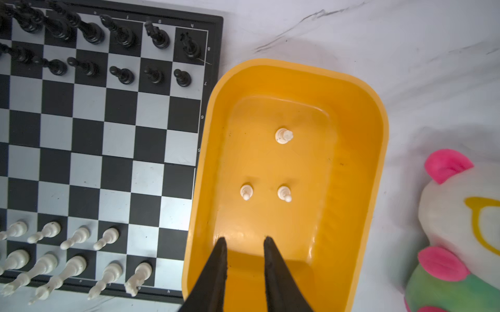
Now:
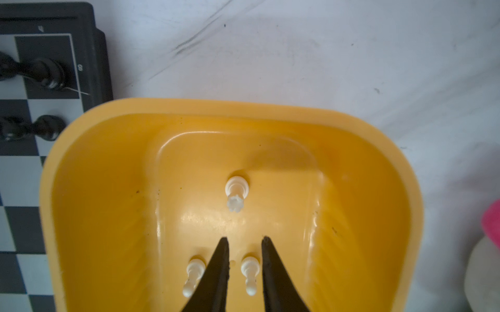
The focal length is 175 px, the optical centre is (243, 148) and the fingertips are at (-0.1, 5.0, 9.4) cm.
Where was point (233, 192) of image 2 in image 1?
[280, 136]
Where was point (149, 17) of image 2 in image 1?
[244, 29]
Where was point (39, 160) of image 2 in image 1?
[169, 98]
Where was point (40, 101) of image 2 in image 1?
[180, 63]
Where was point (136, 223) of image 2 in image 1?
[215, 150]
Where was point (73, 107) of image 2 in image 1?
[198, 70]
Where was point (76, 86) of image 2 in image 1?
[203, 58]
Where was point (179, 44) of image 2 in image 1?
[258, 47]
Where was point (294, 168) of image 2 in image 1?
[318, 128]
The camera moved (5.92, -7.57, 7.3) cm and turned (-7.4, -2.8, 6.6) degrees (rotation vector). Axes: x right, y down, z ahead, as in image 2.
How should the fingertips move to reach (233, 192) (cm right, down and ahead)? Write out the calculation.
In image 1: (280, 136)
Lens distortion: small
Corrected for the turn = (280, 136) rotated by (7.4, 2.8, -6.6) degrees = (287, 108)
Disparity in y = 108 - 192 = -84 px
Pixels from centre = 108 - 148 = -40 px
Depth = (focal length × move down - pixels from centre × move ahead) / disparity = (175 × (-7.57) - (-40) × 7.3) / (-84) = (-1324.75 - (-292)) / (-84) = -1032.75 / (-84) = 12.3 cm
Right of the camera = (x - centre x) × depth / focal length = (233 - 243) × 12.3 / 175 = -0.7 cm
Down from the camera = (y - centre y) × depth / focal length = (192 - 148) × 12.3 / 175 = 3.1 cm
From the fingertips = (right, down, depth) - fingertips = (-0.7, 3.1, 12.3) - (-0.1, 5.0, 9.4) = (-0.6, -1.9, 2.9) cm
Between the fingers? no
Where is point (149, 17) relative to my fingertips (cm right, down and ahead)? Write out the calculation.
In image 1: (244, 29)
Lens distortion: small
Corrected for the turn = (244, 29) rotated by (7.4, 2.8, -6.6) degrees = (237, -7)
Disparity in x = 237 - 149 = 88 px
Pixels from centre = 237 - 243 = -6 px
Depth = (focal length × move right - pixels from centre × move ahead) / disparity = (175 × 5.92 - (-6) × 7.3) / 88 = (1036 - (-43.8)) / 88 = 1079.8 / 88 = 12.3 cm
Right of the camera ≈ -6.6 cm
Down from the camera ≈ -8.6 cm
From the fingertips = (right, down, depth) - fingertips = (-6.6, -8.6, 12.3) - (-0.1, 5.0, 9.4) = (-6.5, -13.6, 2.9) cm
Between the fingers? no
